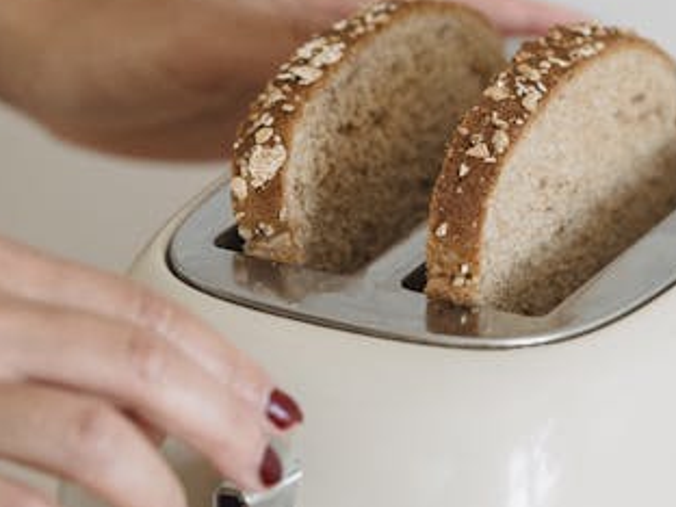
line length the point at x=664, y=293 to the slice of bread near x=555, y=170 (mm):
42
spatial distance the point at x=300, y=113 to the point at x=146, y=354 (mm):
89
the slice of bread near x=555, y=170 camera depth (mm):
778
the point at x=146, y=354 z-depth (mm):
711
the point at x=664, y=293 depth estimate (mm):
757
